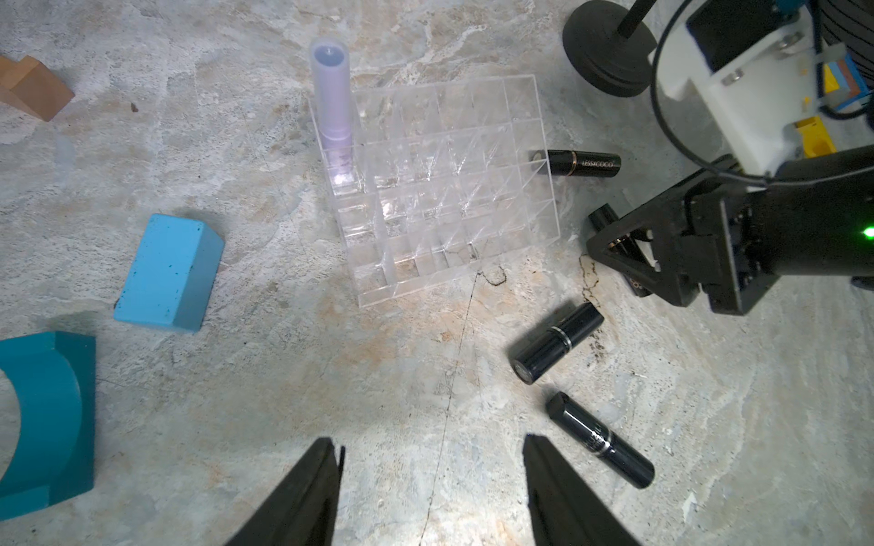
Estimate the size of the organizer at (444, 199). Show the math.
Real size ~ 18.1 cm
Endpoints: (331, 204), (545, 161)
Apparent size = sqrt((545 - 331)**2 + (204 - 161)**2) = 218 px
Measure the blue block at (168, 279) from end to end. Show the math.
Real size ~ 5.7 cm
Endpoints: (155, 327), (186, 219)
Apparent size = sqrt((186 - 155)**2 + (327 - 219)**2) = 112 px
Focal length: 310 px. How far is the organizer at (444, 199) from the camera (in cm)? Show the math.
Depth = focal length * real size / apparent size = 310 * 18.1 / 218 = 25.7 cm
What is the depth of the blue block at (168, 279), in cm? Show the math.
Depth = focal length * real size / apparent size = 310 * 5.7 / 112 = 15.8 cm
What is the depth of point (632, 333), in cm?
25.1
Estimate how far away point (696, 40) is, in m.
0.164
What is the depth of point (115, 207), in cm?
19.3
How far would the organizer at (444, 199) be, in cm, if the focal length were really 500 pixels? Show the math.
Depth = focal length * real size / apparent size = 500 * 18.1 / 218 = 41.5 cm
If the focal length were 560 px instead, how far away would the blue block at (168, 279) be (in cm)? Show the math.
Depth = focal length * real size / apparent size = 560 * 5.7 / 112 = 28.5 cm
